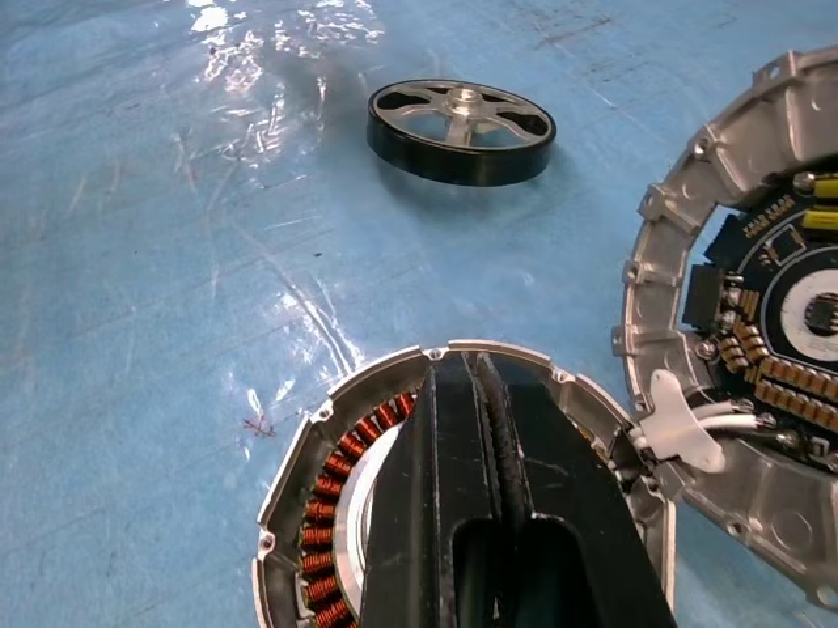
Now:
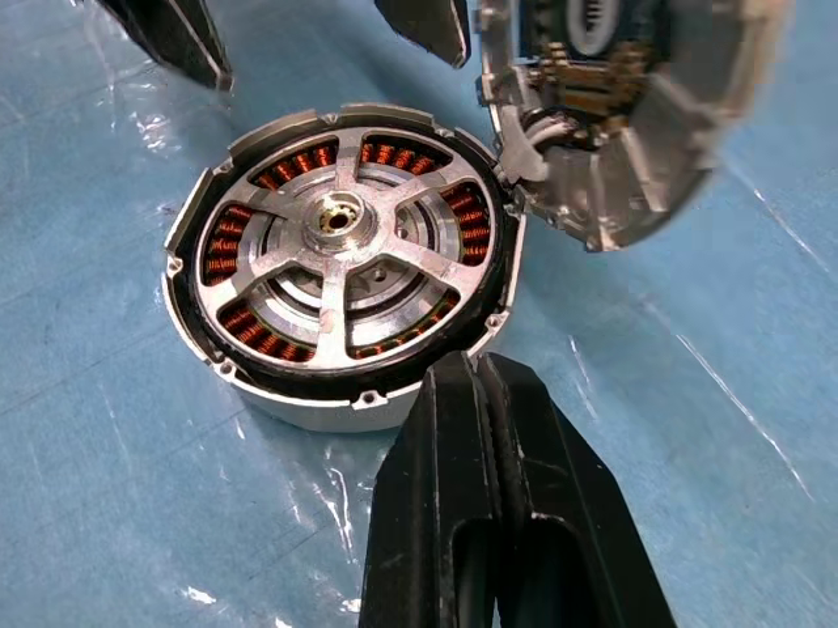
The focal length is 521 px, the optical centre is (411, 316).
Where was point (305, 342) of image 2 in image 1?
out of view
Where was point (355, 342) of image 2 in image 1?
out of view
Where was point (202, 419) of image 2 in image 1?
out of view
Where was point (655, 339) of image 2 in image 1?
out of view
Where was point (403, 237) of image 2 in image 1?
hidden
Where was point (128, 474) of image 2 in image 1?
out of view
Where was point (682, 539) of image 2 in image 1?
out of view
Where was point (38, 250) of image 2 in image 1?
[121, 458]
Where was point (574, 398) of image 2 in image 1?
out of view
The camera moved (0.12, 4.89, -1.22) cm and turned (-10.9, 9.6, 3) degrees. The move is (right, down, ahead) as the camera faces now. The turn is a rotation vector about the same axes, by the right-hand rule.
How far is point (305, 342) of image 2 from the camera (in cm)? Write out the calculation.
Match in image 1: out of view, so can't triangulate
Depth by eye ≈ 12.8 cm
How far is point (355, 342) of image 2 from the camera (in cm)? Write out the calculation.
Match in image 1: out of view, so can't triangulate
Depth by eye ≈ 12.3 cm
